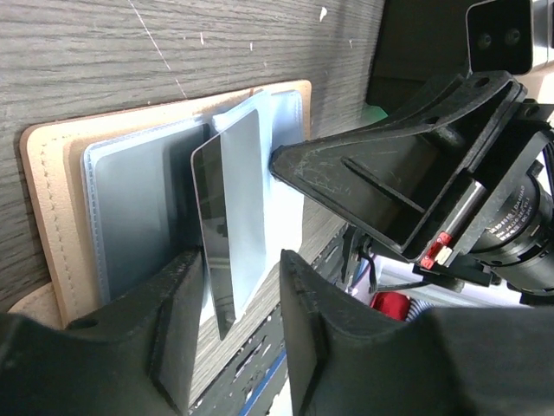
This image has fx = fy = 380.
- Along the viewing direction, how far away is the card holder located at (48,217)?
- 8.9 cm.
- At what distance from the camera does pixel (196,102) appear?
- 13.3 cm.
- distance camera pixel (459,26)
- 30.6 cm.
